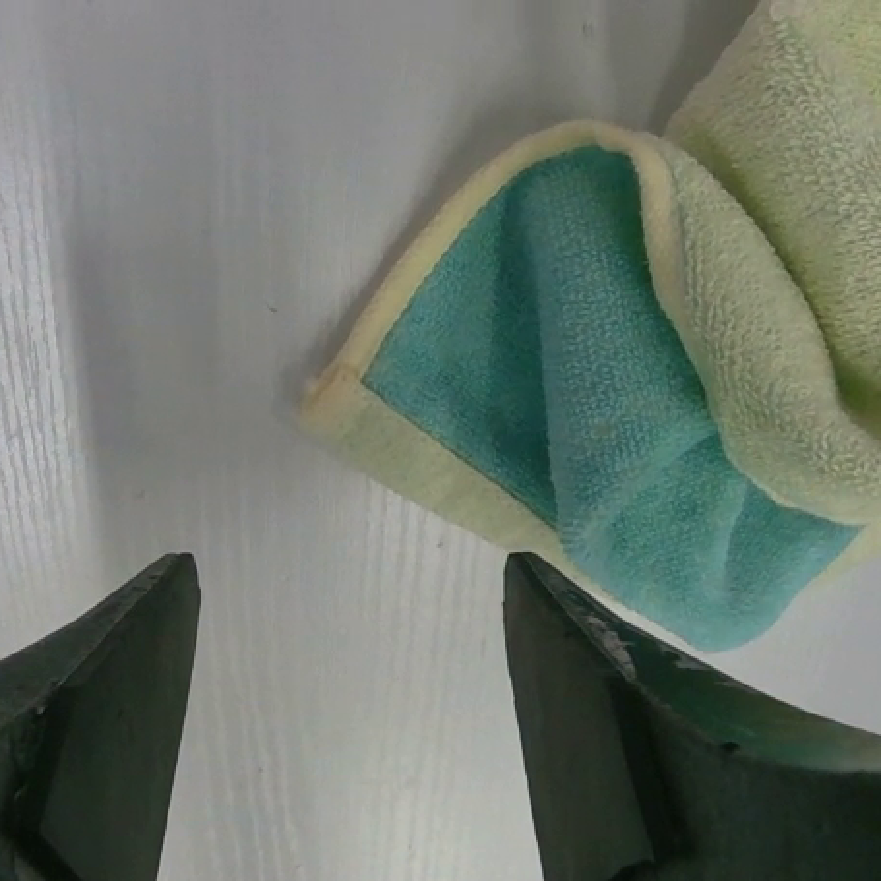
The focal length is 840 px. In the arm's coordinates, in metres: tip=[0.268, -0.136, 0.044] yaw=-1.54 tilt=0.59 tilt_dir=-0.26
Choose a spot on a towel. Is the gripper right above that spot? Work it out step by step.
Towel: at (754, 337)
Spot straight below the gripper: (318, 502)
Offset right in the image ≈ 0.071 m
Offset up in the image ≈ 0.040 m
Image right, in the arm's axes = (cos(yaw), sin(yaw)) = (cos(-1.54), sin(-1.54)) = (0.031, -1.000)
Image up, in the arm's axes = (-sin(yaw), cos(yaw)) = (1.000, 0.031)
Move = offset right × image right + offset up × image up = 0.071 × (0.031, -1.000) + 0.040 × (1.000, 0.031) = (0.042, -0.070) m
Goal = tip + move = (0.268, -0.136) + (0.042, -0.070) = (0.310, -0.206) m
Distance to move = √(0.042² + (-0.070)²) = 0.082 m
Lined up (within 0.02 m)? 0.082 ≥ 0.02, so no
